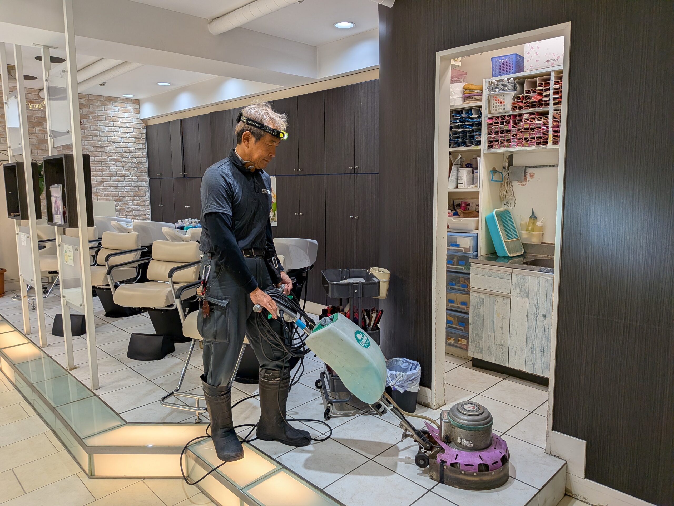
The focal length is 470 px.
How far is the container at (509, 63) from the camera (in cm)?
324.6
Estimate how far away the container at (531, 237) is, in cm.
346.4
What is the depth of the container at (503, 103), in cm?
320.2
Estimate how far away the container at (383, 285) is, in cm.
278.5
